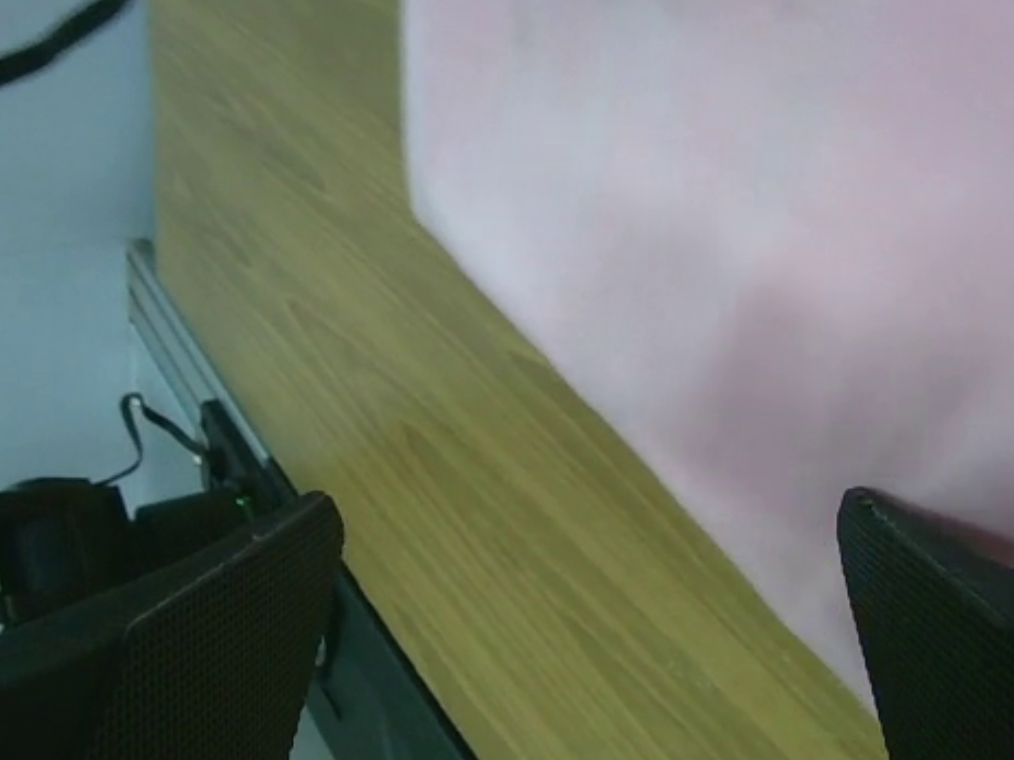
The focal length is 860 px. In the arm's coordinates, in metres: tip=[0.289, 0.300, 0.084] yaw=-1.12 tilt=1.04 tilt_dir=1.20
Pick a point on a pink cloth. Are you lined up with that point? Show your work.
Pink cloth: at (888, 176)
Going straight down, the gripper lands at: (765, 458)
Error right in the picture ~ 0.026 m
Error up in the picture ~ 0.055 m
Picture right, in the arm's axes = (cos(yaw), sin(yaw)) = (cos(-1.12), sin(-1.12)) = (0.436, -0.900)
Picture up, in the arm's axes = (-sin(yaw), cos(yaw)) = (0.900, 0.436)
Move = error right * picture right + error up * picture up = 0.026 * (0.436, -0.900) + 0.055 * (0.900, 0.436) = (0.061, 0.001) m
Target = tip + move = (0.289, 0.300) + (0.061, 0.001) = (0.350, 0.301) m
Length of the move = sqrt(0.061**2 + 0.001**2) = 0.061 m
Lined up (within 0.02 m)? 0.061 >= 0.02, so no
